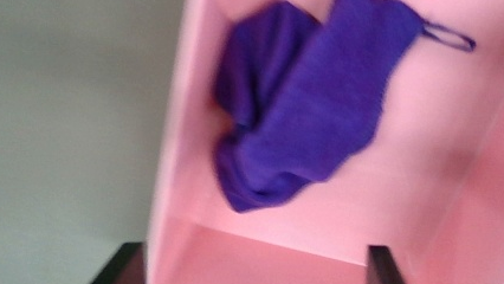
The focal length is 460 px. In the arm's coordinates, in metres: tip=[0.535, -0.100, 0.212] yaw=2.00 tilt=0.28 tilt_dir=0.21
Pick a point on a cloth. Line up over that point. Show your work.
Cloth: at (305, 94)
Where the gripper would land: (285, 96)
Offset right in the picture ≈ 0.014 m
Offset up in the picture ≈ 0.000 m
Picture right, in the arm's axes = (cos(yaw), sin(yaw)) = (cos(2.00), sin(2.00)) = (-0.416, 0.909)
Picture up, in the arm's axes = (-sin(yaw), cos(yaw)) = (-0.909, -0.416)
Move = offset right × picture right + offset up × picture up = 0.014 × (-0.416, 0.909) + 0.000 × (-0.909, -0.416) = (-0.006, 0.013) m
Target = tip + move = (0.535, -0.100) + (-0.006, 0.013) = (0.529, -0.087) m
Length of the move = √((-0.006)² + 0.013²) = 0.014 m
Lined up to begin with (within 0.02 m)? 0.014 < 0.02, so yes
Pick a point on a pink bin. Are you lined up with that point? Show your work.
Pink bin: at (477, 165)
Where the gripper would land: (285, 96)
Offset right in the picture ≈ 0.156 m
Offset up in the picture ≈ -0.080 m
Picture right, in the arm's axes = (cos(yaw), sin(yaw)) = (cos(2.00), sin(2.00)) = (-0.416, 0.909)
Picture up, in the arm's axes = (-sin(yaw), cos(yaw)) = (-0.909, -0.416)
Move = offset right × picture right + offset up × picture up = 0.156 × (-0.416, 0.909) + (-0.080) × (-0.909, -0.416) = (0.008, 0.175) m
Target = tip + move = (0.535, -0.100) + (0.008, 0.175) = (0.543, 0.075) m
Length of the move = √(0.008² + 0.175²) = 0.175 m
Lined up (within 0.02 m)? 0.175 ≥ 0.02, so no
